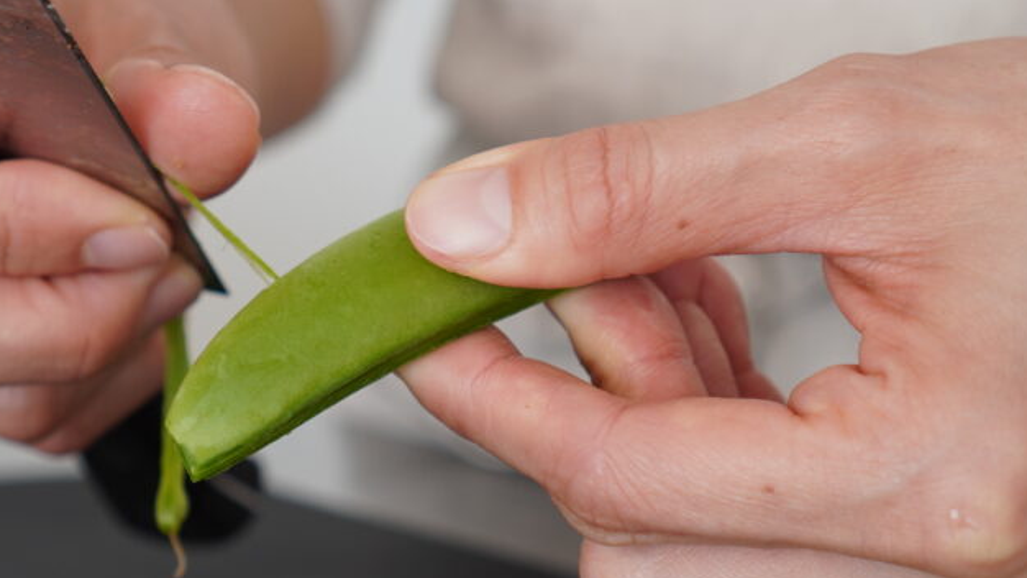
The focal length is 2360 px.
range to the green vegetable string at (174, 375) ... 37.7 centimetres.
